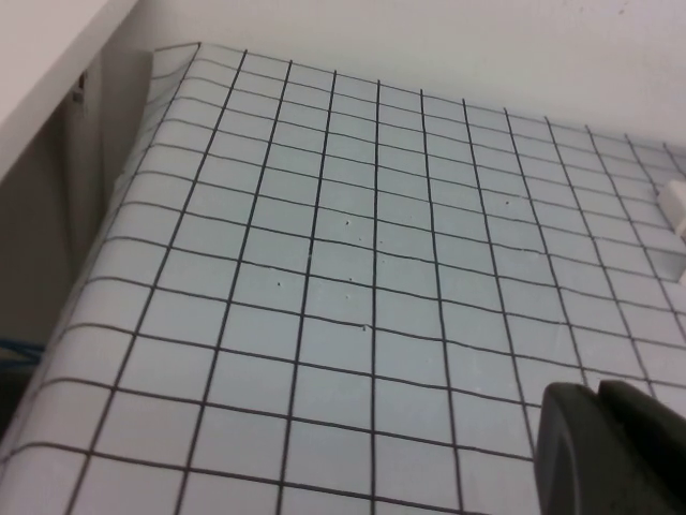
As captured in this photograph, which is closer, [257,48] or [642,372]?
[642,372]

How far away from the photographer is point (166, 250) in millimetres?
445

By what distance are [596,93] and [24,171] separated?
0.68 m

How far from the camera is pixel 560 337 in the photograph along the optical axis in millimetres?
463

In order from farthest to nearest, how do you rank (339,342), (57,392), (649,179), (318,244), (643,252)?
(649,179) → (643,252) → (318,244) → (339,342) → (57,392)

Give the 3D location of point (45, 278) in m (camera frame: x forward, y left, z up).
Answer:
(0.921, 0.414, -0.017)

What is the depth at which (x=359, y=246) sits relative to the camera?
49.3cm

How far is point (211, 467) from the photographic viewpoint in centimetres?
33.2

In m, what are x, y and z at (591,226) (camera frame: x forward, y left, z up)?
(0.582, -0.225, 0.035)

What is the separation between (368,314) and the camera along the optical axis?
43.9 cm

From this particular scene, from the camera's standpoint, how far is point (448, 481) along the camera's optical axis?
0.35 m

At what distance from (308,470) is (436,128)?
42.4 cm

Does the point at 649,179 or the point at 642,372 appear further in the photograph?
the point at 649,179

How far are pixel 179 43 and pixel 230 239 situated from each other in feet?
1.10

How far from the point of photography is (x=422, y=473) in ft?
1.17

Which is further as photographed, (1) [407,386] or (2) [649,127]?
(2) [649,127]

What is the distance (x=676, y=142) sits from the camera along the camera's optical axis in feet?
2.51

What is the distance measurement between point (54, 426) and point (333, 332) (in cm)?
17.1

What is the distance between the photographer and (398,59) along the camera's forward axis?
708 millimetres

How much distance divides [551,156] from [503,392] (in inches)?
13.50

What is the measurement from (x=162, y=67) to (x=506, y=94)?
37.7 cm

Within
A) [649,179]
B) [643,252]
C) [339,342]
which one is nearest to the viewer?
[339,342]

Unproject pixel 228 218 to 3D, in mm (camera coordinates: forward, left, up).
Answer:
(486, 83, 36)
